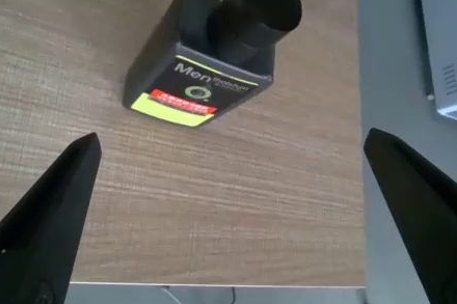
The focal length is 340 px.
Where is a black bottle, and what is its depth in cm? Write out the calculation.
Location: (202, 68)
Edge pixels: (164, 15), (271, 82)
Apparent size = √((271 − 164)² + (82 − 15)²) = 126 px
True size ≈ 6.8 cm
Depth = focal length × true size / apparent size = 340 × 6.8 / 126 = 18.3 cm
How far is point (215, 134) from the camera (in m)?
0.270
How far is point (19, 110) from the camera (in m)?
0.210
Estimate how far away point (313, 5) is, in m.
0.350
